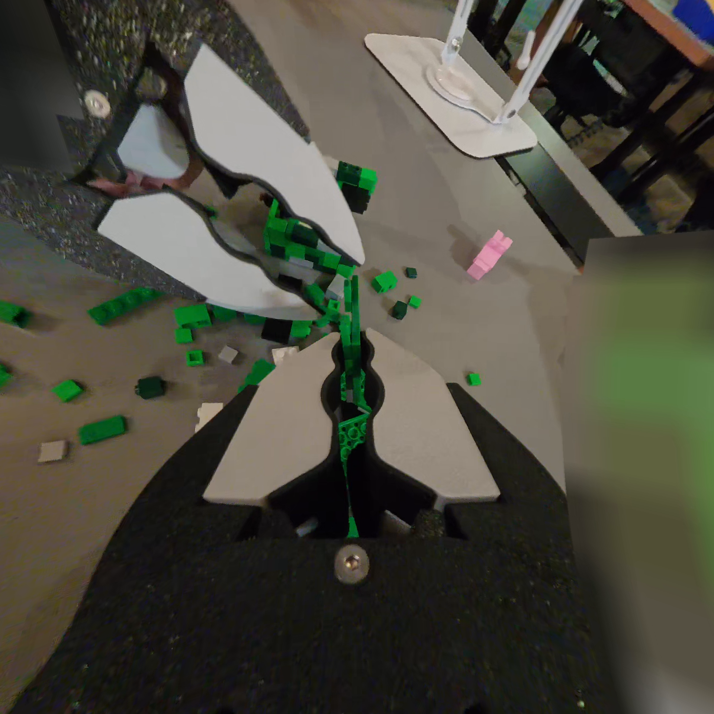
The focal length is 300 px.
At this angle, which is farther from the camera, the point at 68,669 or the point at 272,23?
the point at 272,23

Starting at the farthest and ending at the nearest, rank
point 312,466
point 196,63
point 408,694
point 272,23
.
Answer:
point 272,23 > point 196,63 > point 312,466 > point 408,694

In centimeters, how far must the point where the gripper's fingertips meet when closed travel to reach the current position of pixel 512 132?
42.3

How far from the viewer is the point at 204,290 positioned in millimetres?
124

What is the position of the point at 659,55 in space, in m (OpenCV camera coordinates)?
(1.052, -1.049, 1.043)

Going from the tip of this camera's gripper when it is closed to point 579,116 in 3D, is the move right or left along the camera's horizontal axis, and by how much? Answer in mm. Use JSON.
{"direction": "right", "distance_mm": 1185}

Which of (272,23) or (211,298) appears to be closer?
(211,298)

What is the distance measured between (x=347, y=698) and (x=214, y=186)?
265 millimetres

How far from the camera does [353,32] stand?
37.8cm

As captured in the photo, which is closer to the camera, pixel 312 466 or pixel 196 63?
pixel 312 466

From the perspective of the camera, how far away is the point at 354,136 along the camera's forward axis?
0.955ft

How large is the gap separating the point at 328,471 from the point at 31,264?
0.202 metres

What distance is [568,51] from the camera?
1579 mm

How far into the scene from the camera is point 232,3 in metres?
0.319

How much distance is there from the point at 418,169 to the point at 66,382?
325mm

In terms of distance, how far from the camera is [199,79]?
0.314 ft

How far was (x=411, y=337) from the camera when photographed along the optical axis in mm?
216

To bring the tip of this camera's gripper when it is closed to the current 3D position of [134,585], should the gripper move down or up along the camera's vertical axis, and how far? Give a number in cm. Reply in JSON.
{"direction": "down", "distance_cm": 4.8}

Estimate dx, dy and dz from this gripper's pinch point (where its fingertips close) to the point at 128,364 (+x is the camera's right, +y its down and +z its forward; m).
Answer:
(-0.116, 0.013, 0.010)

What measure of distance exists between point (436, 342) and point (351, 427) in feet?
0.313

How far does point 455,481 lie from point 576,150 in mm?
3104

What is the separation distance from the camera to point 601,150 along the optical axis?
2368mm

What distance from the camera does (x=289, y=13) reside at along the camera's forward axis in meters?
0.349

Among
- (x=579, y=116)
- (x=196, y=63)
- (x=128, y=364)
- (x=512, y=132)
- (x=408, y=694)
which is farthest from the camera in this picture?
(x=579, y=116)

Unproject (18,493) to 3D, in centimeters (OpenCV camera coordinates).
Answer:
(-13.8, 5.6, 12.3)

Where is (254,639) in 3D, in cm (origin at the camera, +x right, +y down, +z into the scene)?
(-1.4, 4.0, 4.2)

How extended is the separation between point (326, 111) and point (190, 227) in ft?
0.872
